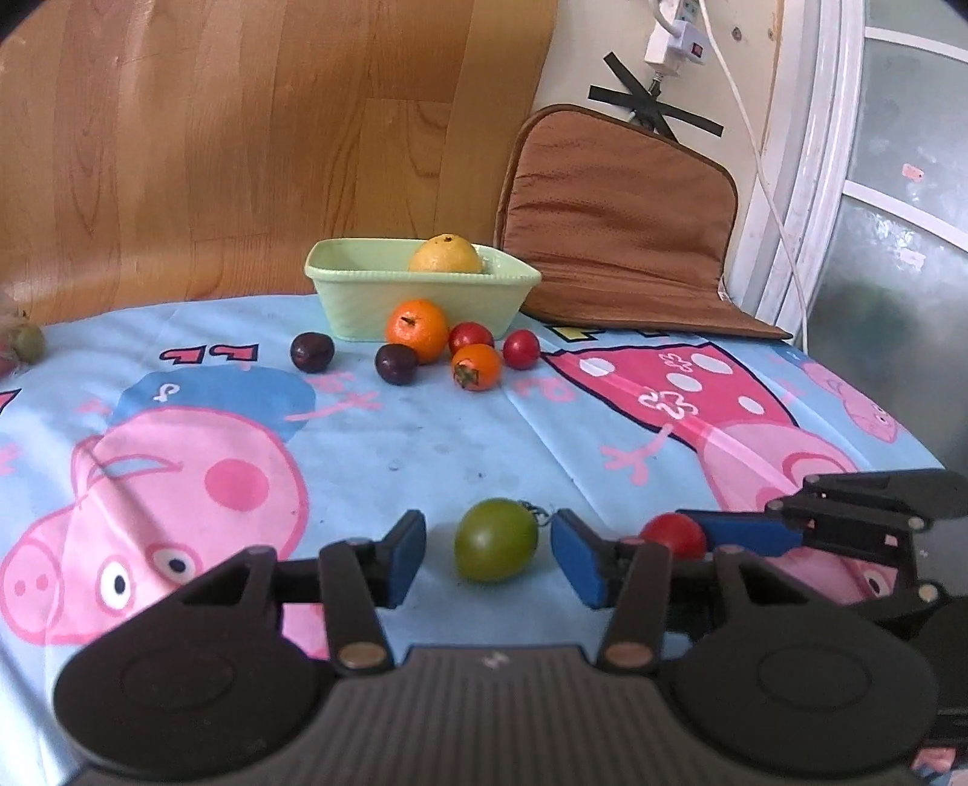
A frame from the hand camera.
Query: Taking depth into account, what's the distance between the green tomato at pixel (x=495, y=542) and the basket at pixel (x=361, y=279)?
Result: approx 19.6 cm
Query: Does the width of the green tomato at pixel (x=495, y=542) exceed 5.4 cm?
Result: No.
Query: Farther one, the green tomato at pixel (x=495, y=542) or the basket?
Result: It's the basket.
